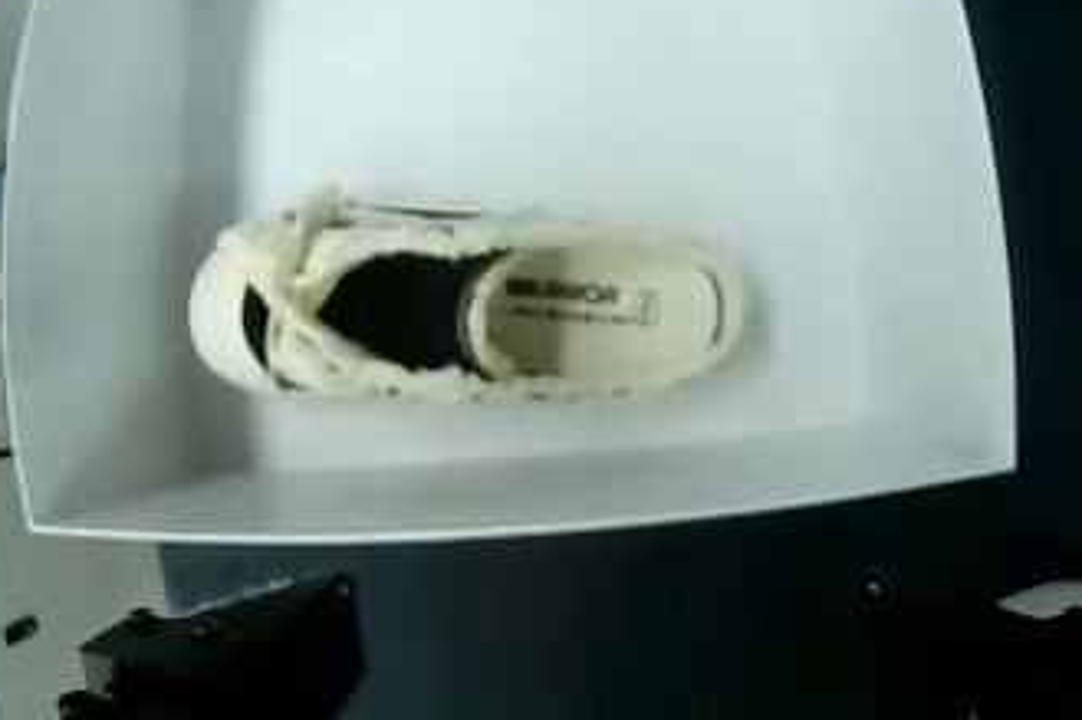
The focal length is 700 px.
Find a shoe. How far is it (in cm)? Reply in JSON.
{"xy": [333, 294], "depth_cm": 28.5}
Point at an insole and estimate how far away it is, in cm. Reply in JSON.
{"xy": [596, 310], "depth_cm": 31.7}
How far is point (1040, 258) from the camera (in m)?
0.349
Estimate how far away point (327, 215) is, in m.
0.274
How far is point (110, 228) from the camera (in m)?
0.267
